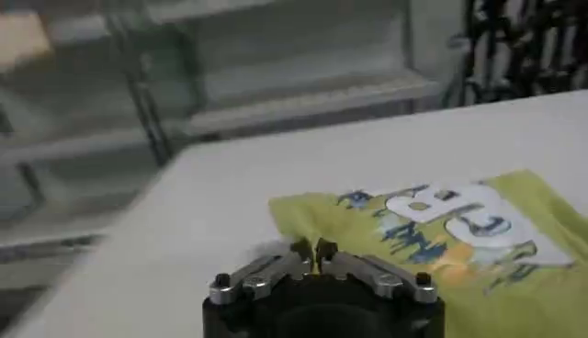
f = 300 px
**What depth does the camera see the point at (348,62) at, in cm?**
roughly 131.6 cm

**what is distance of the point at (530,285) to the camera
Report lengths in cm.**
roughly 21.6 cm

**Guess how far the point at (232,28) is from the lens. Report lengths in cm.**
roughly 124.8 cm

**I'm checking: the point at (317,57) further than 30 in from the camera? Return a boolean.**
true

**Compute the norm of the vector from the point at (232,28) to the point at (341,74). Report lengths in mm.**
roughly 498 mm

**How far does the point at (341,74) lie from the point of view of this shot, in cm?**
roughly 133.6 cm

